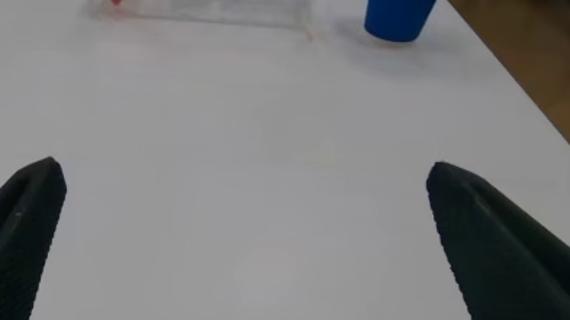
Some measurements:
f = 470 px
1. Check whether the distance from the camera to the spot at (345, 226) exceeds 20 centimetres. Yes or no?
Yes.
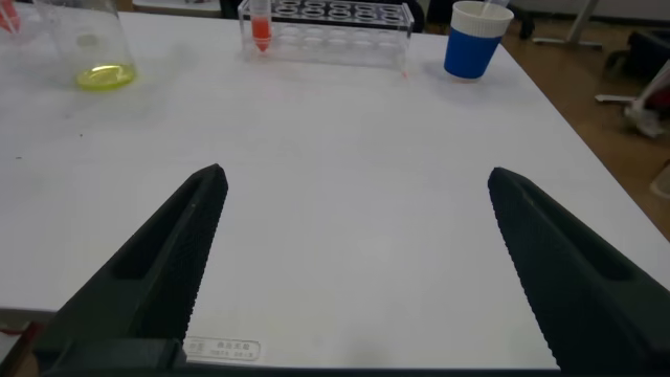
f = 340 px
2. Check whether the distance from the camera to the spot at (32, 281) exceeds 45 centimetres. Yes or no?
No.
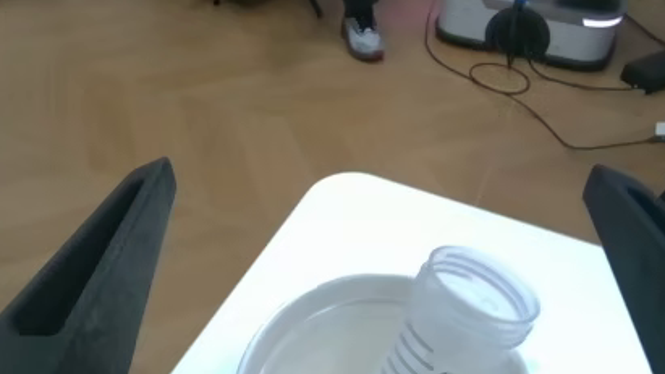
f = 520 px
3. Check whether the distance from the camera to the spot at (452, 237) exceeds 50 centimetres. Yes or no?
No.
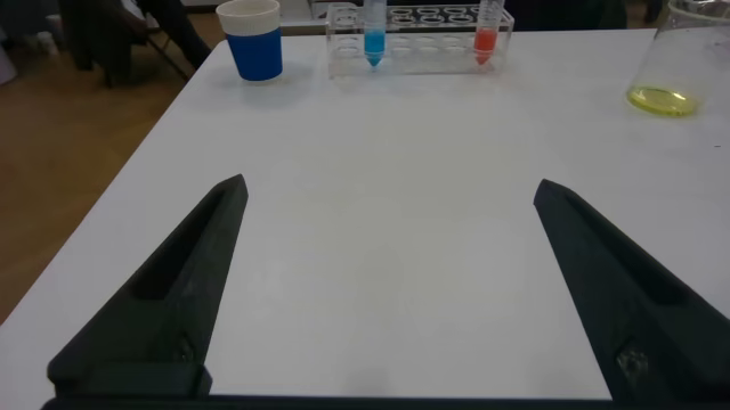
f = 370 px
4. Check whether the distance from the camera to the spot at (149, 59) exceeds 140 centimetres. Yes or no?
Yes.
